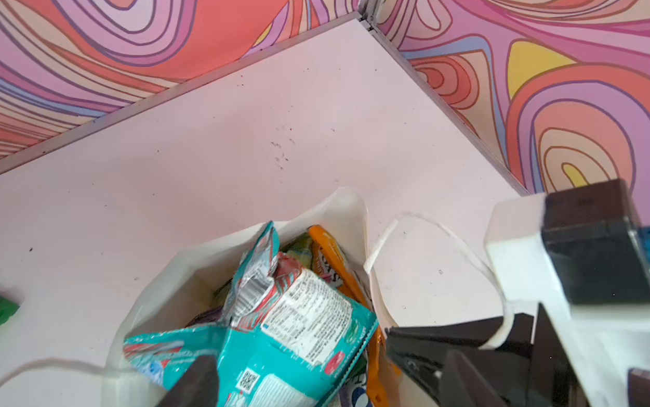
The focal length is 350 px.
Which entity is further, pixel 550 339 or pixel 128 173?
pixel 128 173

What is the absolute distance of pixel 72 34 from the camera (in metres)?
0.430

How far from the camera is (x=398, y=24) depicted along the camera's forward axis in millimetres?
713

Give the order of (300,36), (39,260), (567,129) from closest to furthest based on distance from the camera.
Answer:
1. (39,260)
2. (567,129)
3. (300,36)

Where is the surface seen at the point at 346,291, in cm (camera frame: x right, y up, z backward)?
(1.9, -7.2, -31.8)

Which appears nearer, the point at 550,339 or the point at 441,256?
the point at 550,339

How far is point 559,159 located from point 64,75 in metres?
0.758

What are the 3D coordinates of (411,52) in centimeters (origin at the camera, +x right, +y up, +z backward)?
(18.1, 30.0, -71.9)

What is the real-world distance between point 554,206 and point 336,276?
0.211 m

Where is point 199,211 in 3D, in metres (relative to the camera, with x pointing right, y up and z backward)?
(-0.178, -0.009, -0.494)

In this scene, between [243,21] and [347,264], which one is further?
[243,21]

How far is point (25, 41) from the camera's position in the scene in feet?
1.324

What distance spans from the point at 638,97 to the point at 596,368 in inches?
18.72

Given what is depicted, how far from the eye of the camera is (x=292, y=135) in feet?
1.868

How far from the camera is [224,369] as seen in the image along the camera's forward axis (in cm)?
22.6

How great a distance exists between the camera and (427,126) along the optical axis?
626 mm

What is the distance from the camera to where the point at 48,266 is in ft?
1.426

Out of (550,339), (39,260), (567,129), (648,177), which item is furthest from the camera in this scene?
(567,129)

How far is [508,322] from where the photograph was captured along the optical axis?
0.177 m

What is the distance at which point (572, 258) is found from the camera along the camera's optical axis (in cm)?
11.9

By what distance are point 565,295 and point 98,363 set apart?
46.5cm

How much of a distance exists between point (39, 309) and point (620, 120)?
77.8cm

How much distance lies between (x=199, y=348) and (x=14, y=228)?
0.399 meters
